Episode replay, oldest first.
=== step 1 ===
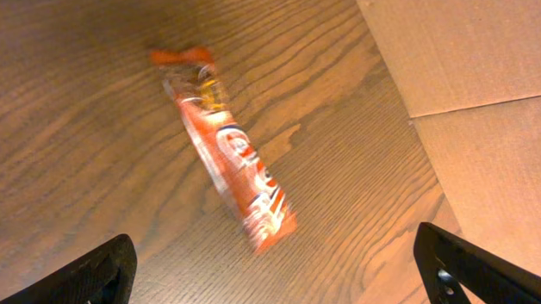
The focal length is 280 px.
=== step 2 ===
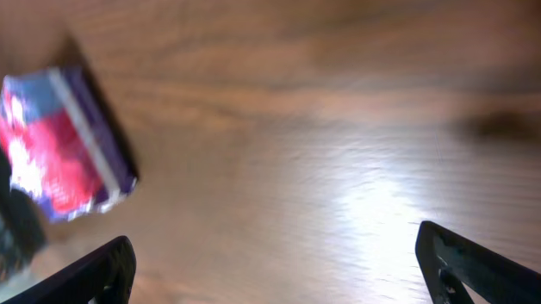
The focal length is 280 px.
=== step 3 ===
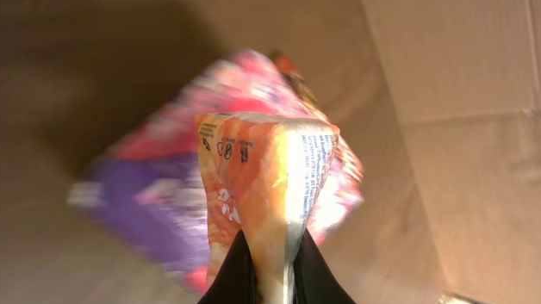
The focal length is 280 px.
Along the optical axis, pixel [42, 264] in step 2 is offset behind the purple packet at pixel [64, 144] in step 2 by 16.8 inches.
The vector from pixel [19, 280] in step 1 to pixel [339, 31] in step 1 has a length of 14.1 inches.
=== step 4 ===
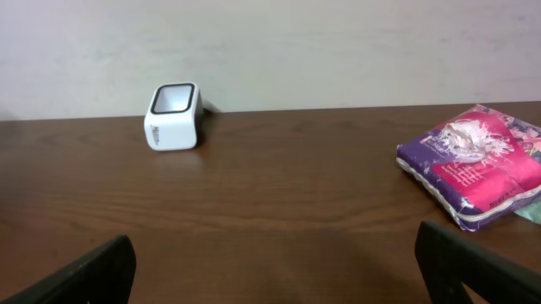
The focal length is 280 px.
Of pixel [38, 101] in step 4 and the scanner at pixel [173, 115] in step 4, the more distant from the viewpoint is pixel [38, 101] in step 4.
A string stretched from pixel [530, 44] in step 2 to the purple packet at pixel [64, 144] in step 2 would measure 11.4 inches.
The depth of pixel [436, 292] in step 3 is 21.5 inches.
